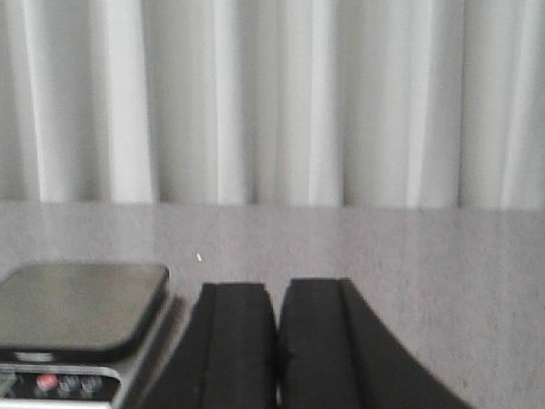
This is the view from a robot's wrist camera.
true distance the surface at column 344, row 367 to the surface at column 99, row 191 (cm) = 84.2
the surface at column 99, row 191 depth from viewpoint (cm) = 88.4
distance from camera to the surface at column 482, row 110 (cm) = 79.7
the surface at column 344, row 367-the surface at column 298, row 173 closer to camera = surface at column 344, row 367
